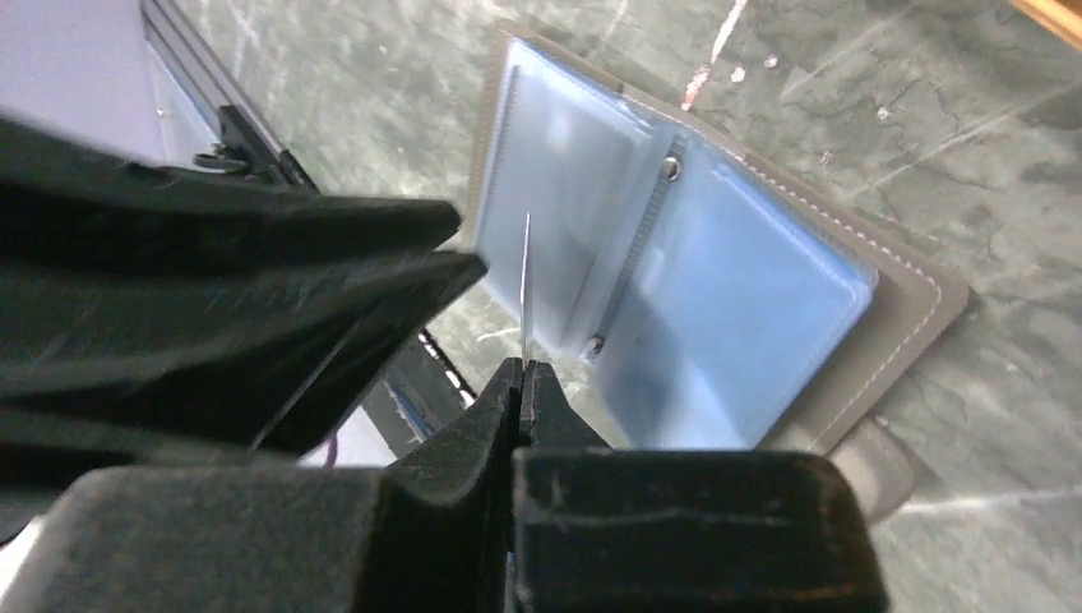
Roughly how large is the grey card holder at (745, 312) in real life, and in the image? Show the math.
Real size ~ 15.7 cm
Edges: (474, 166), (871, 405)
Size in the image = sqrt((871 - 474)**2 + (405 - 166)**2) = 463 px
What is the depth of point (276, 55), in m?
0.335
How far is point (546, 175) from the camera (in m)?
0.182
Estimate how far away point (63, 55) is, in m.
0.484
